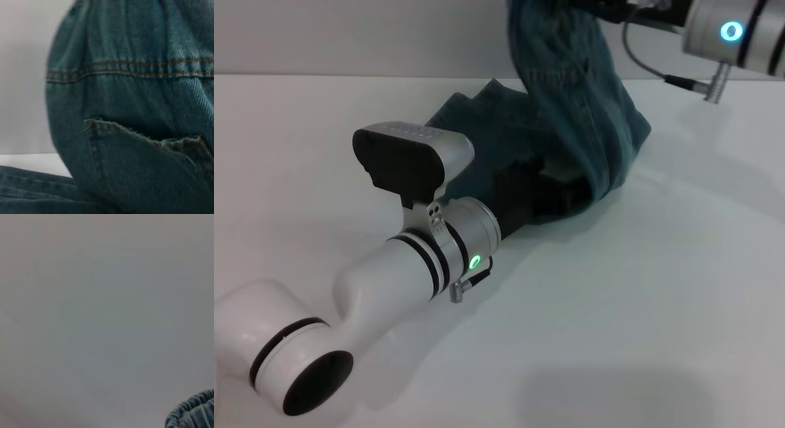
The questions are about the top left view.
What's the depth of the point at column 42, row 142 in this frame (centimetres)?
40.2 cm
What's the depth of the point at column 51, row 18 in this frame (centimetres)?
32.7 cm
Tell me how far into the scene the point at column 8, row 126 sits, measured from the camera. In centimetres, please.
36.0 cm
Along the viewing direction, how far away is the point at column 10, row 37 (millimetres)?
311 mm
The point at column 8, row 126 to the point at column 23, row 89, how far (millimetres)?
55 mm
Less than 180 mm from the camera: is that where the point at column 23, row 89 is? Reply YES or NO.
NO
